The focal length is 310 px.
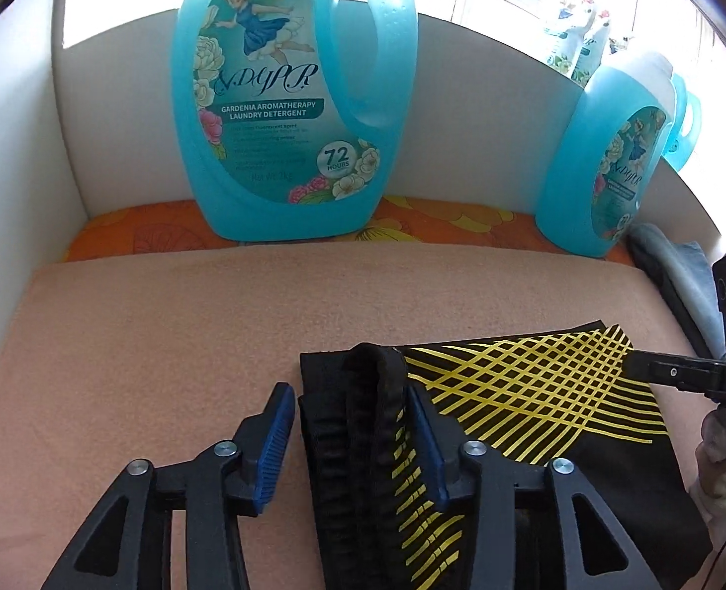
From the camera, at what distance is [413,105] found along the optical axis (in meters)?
0.226

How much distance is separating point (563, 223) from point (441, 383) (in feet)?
0.846

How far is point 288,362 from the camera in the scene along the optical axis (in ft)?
0.487

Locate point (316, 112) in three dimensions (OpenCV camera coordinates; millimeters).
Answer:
(-26, -110, 158)

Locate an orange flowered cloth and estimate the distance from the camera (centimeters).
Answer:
[157, 230], 21.6 centimeters

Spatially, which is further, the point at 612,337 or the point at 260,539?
the point at 612,337

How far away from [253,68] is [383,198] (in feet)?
0.602

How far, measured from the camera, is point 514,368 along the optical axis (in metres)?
0.155

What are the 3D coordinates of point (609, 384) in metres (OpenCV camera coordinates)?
(0.170, 0.057, 0.152)

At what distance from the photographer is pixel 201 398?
12.6cm

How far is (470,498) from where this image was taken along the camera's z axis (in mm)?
61

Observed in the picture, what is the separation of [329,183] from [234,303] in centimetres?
10.0

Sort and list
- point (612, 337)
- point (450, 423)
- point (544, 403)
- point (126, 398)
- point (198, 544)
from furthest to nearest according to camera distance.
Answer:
1. point (612, 337)
2. point (544, 403)
3. point (126, 398)
4. point (450, 423)
5. point (198, 544)

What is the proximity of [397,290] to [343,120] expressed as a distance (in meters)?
0.115

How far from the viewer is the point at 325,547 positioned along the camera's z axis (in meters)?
0.085

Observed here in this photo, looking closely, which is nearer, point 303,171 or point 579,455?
point 579,455

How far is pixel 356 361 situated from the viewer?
0.133m

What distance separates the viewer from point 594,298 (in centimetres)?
23.4

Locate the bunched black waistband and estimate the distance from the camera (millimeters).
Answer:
[356,429], 113 millimeters

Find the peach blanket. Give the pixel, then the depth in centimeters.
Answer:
(157, 339), 14.3 centimeters
